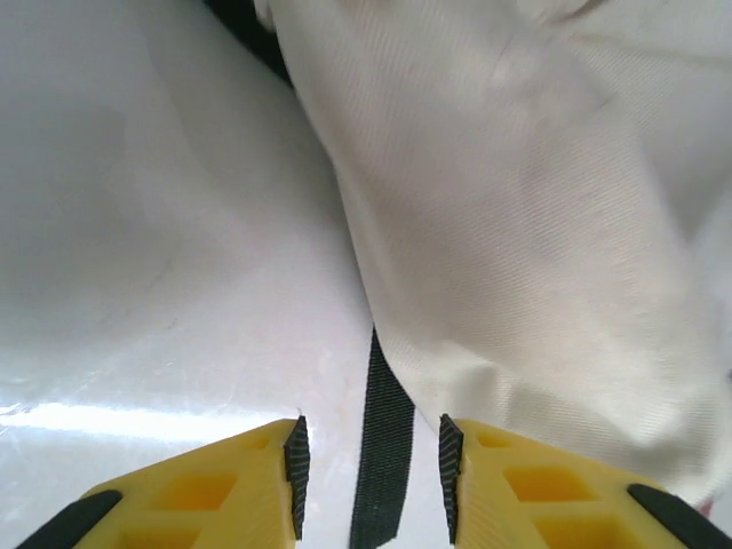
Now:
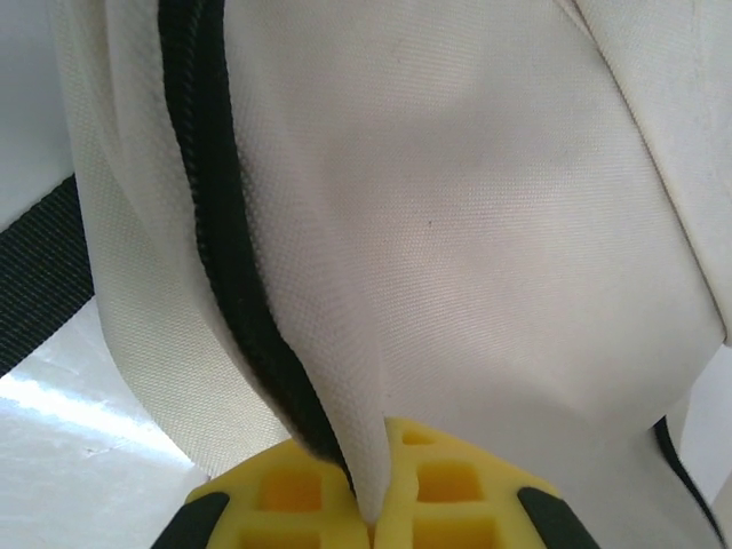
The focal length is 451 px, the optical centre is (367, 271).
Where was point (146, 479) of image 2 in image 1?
[52, 469]
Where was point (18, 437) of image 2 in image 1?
out of view
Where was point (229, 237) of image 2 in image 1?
moved
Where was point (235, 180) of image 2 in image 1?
moved
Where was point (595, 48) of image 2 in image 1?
out of view
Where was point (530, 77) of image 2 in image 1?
out of view
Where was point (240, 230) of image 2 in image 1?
moved
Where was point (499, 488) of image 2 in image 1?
on the gripper
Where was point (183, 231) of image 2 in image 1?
moved
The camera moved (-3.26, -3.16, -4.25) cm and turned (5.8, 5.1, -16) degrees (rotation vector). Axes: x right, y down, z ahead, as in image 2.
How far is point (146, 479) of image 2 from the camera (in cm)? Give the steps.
Same point in image 1: (52, 469)
Lens distortion: small
Without the rotation = (52, 469) rotated by (-5.8, -5.1, 16) degrees = (-83, 429)
Shift in x = -83 - 146 = -229 px
Pixels from centre = -83 - 367 = -450 px
Depth = (focal length * move right - pixels from centre * move ahead) / shift = (451 * (-3.26) - (-450) * (-4.25)) / (-229) = (-1470.26 - 1912.5) / (-229) = -3382.76 / (-229) = 14.8 cm
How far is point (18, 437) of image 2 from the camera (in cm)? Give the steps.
Same point in image 1: out of view, so can't triangulate
Depth ~ 12.1 cm
